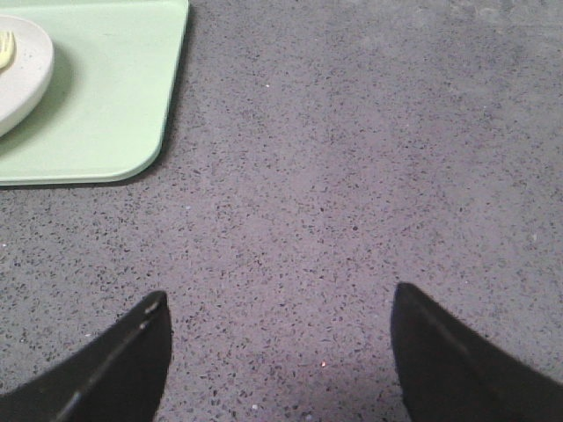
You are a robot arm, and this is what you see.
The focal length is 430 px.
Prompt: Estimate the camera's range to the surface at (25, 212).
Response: about 0.308 meters

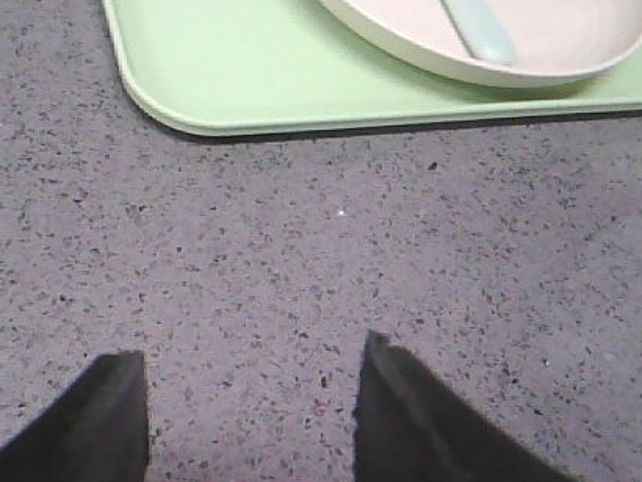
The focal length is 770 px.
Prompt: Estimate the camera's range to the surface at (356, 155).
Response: about 0.321 meters

